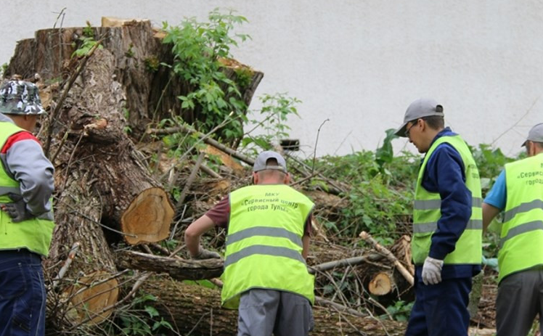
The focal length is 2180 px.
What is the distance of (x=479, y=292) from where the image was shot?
16.7 meters

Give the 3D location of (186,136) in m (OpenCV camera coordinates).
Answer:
(-0.74, -0.28, 18.98)

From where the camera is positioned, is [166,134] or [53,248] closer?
[53,248]

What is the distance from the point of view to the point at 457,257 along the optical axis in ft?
41.7

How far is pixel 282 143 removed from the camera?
75.7 ft

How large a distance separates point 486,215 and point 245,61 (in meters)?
10.1

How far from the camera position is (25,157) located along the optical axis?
12.0 metres

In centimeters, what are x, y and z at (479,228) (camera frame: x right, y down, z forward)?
(124, 36, 1296)

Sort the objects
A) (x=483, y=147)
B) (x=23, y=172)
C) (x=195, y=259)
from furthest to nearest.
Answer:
(x=483, y=147)
(x=195, y=259)
(x=23, y=172)

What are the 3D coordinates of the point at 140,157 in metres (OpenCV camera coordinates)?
(-1.03, -0.09, 17.15)

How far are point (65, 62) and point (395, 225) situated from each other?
3204 mm

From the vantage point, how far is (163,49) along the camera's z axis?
65.8 feet

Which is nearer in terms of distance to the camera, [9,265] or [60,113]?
[9,265]

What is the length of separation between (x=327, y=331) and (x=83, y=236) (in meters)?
1.90

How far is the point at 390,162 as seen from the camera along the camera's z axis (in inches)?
840

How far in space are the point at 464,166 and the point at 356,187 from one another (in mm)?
7120

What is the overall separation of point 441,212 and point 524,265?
57 centimetres

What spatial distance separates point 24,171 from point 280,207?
1752 mm

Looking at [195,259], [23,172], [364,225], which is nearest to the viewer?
[23,172]

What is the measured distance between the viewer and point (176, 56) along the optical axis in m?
19.9

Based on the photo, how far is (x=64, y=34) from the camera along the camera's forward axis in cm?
1853

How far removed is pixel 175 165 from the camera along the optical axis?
1808cm
